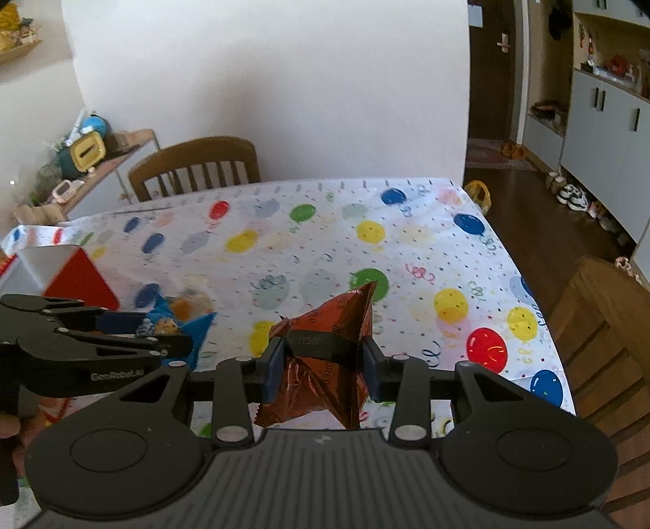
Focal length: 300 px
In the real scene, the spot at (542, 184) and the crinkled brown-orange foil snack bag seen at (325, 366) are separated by 2451 mm, point to point.
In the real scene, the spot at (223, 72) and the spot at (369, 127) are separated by 579 mm, point to point.
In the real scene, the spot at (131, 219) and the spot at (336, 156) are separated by 810 mm, point to point.
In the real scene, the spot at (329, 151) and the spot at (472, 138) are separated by 1992 mm, point to point.
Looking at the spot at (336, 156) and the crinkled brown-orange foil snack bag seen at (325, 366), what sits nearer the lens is the crinkled brown-orange foil snack bag seen at (325, 366).
